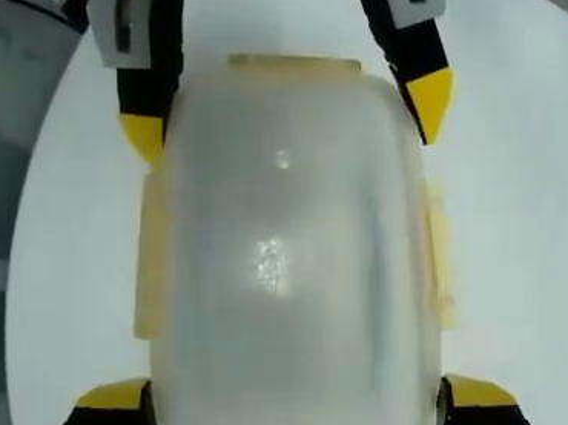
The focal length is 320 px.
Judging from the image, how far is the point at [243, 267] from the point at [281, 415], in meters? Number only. 0.057
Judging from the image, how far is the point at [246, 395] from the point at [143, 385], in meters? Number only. 0.037
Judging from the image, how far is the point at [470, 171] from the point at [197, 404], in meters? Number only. 0.226
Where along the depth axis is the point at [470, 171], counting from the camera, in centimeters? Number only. 21.1
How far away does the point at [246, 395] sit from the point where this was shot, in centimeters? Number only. 10.3
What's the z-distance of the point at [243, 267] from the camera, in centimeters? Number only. 12.1
